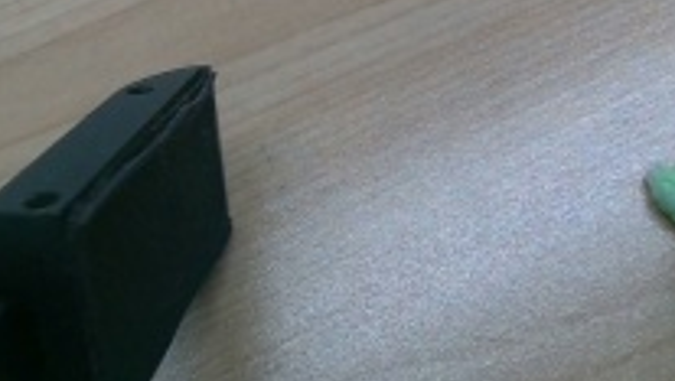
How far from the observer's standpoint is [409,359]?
95 mm

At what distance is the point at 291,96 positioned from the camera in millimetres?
111

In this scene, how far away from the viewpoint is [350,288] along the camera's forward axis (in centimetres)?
10.0

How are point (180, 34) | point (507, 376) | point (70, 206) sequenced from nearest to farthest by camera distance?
point (70, 206) → point (507, 376) → point (180, 34)

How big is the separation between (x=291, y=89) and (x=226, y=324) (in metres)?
0.036

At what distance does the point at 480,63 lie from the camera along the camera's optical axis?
0.109 metres

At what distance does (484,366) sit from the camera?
3.69 inches

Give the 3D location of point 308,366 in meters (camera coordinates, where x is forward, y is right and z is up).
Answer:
(0.097, -0.003, -0.023)

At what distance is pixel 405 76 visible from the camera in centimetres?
11.0

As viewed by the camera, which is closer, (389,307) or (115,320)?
(115,320)

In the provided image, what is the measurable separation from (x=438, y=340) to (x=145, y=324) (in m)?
0.038

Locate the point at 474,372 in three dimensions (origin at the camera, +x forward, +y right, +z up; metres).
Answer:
(0.094, 0.018, -0.024)

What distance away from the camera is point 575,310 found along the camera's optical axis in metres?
0.095

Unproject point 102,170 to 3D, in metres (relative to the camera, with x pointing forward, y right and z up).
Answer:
(0.071, -0.022, 0.002)

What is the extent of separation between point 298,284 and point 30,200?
0.136 ft

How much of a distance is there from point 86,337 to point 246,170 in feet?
0.141

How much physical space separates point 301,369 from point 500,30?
5.9 centimetres

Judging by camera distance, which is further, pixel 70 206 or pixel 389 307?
pixel 389 307

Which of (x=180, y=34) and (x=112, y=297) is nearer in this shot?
(x=112, y=297)

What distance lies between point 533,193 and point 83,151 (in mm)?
60

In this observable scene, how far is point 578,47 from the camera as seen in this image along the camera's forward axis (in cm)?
10.8

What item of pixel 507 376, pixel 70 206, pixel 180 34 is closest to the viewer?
pixel 70 206

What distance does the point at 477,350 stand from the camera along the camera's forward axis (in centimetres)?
9.5
